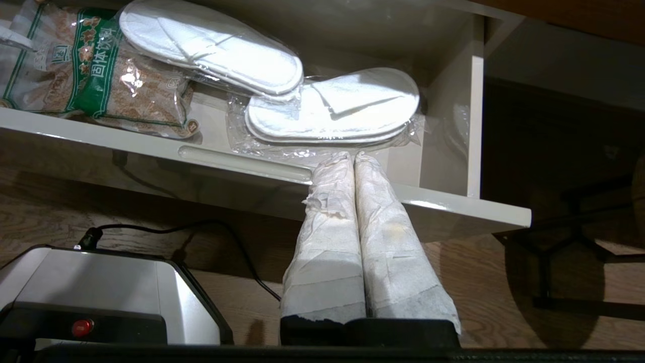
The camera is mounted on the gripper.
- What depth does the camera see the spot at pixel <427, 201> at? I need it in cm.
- 31.4 cm.
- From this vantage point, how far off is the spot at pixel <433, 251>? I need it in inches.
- 37.4 in.
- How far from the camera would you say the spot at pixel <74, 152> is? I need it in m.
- 0.322 m.
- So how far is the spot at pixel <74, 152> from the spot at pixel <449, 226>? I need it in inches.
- 15.6 in.
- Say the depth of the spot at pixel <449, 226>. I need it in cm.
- 37.2 cm.
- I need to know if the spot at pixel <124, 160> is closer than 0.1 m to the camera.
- No.
